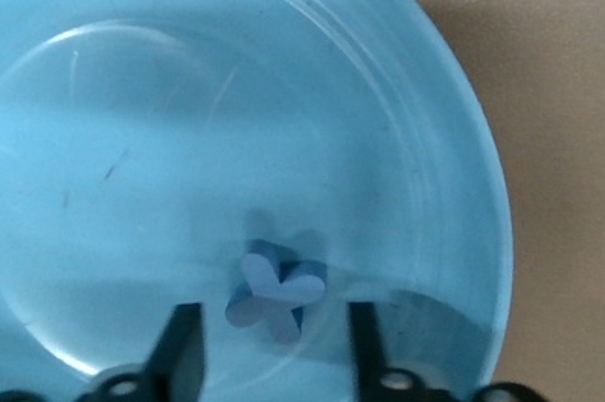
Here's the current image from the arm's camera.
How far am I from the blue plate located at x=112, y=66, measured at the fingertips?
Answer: 8.6 cm
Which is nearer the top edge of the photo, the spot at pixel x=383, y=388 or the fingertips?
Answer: the fingertips
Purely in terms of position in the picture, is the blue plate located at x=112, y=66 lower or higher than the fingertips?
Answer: higher
